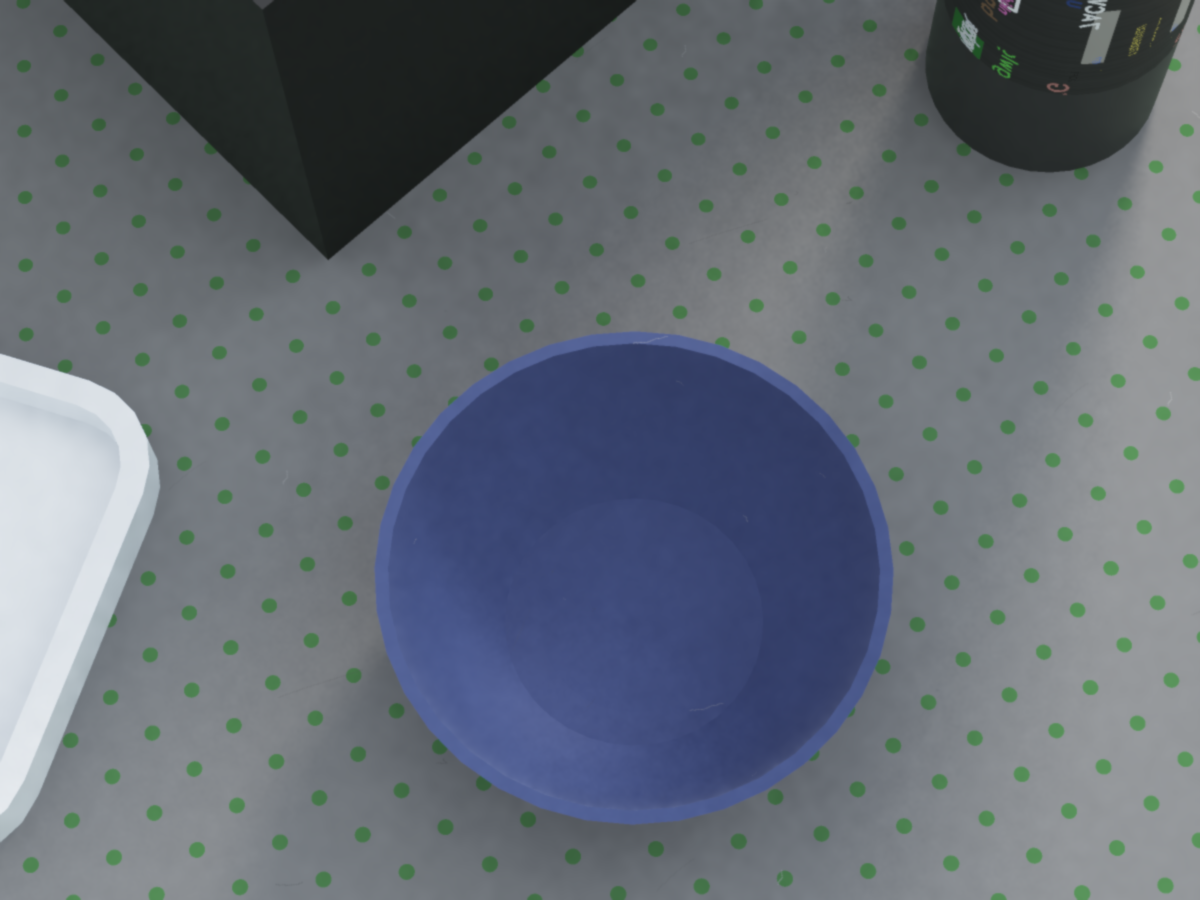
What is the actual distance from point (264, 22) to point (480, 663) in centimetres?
15.6

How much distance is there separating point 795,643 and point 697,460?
50 millimetres

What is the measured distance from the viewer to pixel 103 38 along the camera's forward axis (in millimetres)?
661

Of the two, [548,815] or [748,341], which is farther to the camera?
[748,341]

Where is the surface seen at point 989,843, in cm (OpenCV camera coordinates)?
(8.9, 9.0, 58.3)

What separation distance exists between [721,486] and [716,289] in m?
0.057

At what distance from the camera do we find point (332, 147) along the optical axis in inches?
23.45

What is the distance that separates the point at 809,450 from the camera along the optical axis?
1.917 ft

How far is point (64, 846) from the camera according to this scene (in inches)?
23.05

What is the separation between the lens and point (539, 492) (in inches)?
23.80

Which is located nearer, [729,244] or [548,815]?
[548,815]

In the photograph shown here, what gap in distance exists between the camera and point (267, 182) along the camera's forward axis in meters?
0.631

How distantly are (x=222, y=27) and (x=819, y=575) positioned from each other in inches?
7.21

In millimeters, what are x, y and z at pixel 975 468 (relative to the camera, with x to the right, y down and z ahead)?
(91, 4, 616)

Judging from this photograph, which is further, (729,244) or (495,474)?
(729,244)

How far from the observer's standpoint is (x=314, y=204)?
24.02 inches

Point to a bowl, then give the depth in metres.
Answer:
(634,577), 0.603 metres

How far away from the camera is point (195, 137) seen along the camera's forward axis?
65.2cm
